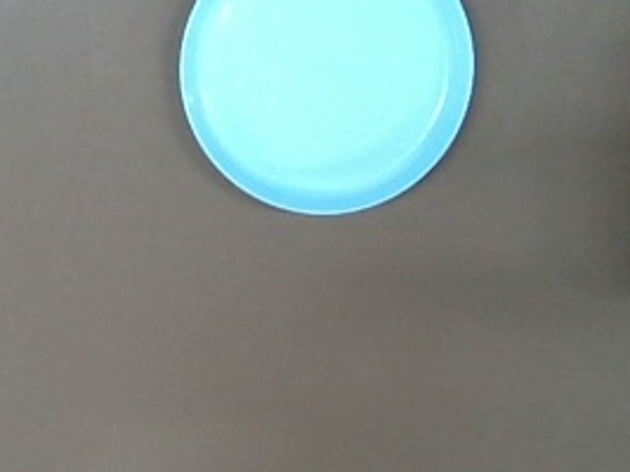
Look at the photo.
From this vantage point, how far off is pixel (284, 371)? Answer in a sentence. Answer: As far as I can tell, pixel (284, 371) is 64.6 centimeters from the camera.
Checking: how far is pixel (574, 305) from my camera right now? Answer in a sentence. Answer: From where the picture was taken, pixel (574, 305) is about 64.3 centimeters away.
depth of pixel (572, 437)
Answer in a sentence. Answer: The depth at pixel (572, 437) is 66.4 centimeters.
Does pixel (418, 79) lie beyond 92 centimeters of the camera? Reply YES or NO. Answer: NO.
